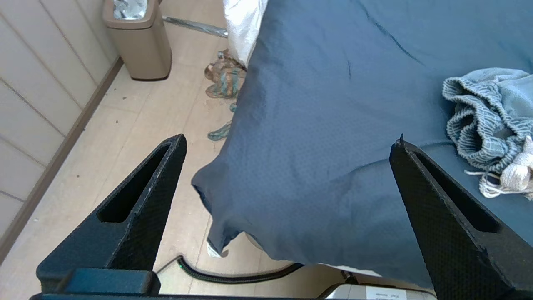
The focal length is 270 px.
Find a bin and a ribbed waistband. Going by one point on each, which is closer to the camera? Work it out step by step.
Bin: at (140, 41), depth ≈ 102.3 cm
Ribbed waistband: at (478, 112), depth ≈ 39.4 cm
Compare the depths: 39.4 < 102.3
Answer: ribbed waistband
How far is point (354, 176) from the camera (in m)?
0.39
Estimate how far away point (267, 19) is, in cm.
55.4
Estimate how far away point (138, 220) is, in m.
0.08
